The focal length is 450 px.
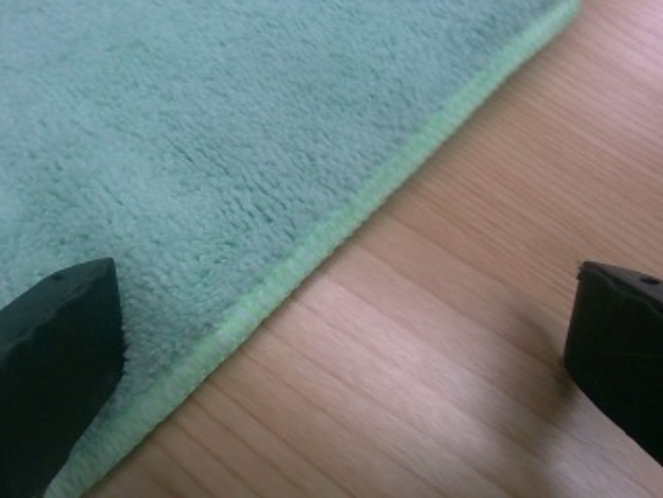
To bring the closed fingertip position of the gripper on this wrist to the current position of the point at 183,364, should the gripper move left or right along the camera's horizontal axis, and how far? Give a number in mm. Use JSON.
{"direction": "left", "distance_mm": 31}

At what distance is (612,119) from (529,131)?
2.5 cm

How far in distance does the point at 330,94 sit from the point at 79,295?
7.2 cm

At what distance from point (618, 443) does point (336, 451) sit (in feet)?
0.191

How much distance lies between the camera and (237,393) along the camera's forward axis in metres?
0.093

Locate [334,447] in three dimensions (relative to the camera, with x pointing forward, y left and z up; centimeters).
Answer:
(9.0, 0.0, -4.0)

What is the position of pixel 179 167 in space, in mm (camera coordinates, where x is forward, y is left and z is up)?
(98, 34, 18)

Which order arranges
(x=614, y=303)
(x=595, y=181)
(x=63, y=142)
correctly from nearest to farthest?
(x=614, y=303)
(x=63, y=142)
(x=595, y=181)

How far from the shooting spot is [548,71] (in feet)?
0.443

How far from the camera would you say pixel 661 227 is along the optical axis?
0.385ft

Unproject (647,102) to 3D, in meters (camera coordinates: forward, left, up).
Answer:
(0.133, -0.090, 0.042)

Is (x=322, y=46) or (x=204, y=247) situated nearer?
(x=204, y=247)

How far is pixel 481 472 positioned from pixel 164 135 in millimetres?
98

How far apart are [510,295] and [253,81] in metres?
0.080

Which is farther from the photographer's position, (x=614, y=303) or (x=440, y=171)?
(x=440, y=171)

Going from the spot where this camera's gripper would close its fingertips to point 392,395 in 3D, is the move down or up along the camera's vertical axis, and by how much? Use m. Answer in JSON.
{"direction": "down", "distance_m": 0.024}

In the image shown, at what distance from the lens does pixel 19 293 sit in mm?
85

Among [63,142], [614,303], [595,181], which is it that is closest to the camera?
[614,303]

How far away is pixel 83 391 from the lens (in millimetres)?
69

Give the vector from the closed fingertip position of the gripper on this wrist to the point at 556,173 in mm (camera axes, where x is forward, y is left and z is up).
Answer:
(8, -57, 26)

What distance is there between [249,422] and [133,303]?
0.033 metres

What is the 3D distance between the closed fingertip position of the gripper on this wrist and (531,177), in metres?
0.056

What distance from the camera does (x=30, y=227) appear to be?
0.297 ft

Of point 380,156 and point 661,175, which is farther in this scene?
point 661,175

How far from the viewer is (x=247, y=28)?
11.9cm

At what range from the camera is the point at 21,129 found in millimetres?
99

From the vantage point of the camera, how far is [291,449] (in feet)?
0.294
